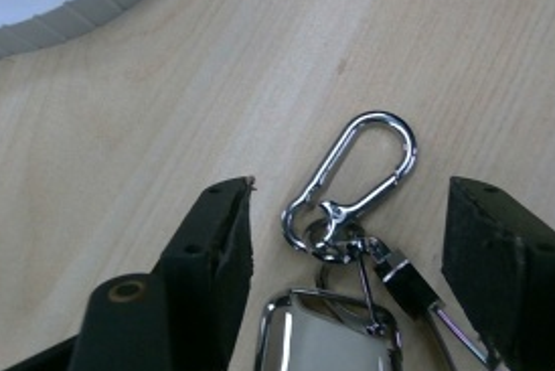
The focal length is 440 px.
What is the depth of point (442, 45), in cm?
12.8
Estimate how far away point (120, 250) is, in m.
0.134
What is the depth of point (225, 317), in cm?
7.8
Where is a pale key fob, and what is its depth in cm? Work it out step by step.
Position in the image: (327, 365)
Endpoints: (258, 355), (400, 355)
Span in pixels = 400 − 258 = 142 px
True span ≈ 3.7 cm
Depth = focal length × true span ÷ span in pixels = 440 × 3.7 ÷ 142 = 11.5 cm
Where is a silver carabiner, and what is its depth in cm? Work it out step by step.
Position in the image: (341, 213)
Endpoints: (306, 251), (396, 118)
Span in pixels = √((396 − 306)² + (251 − 118)²) = 161 px
True span ≈ 4.5 cm
Depth = focal length × true span ÷ span in pixels = 440 × 4.5 ÷ 161 = 12.3 cm
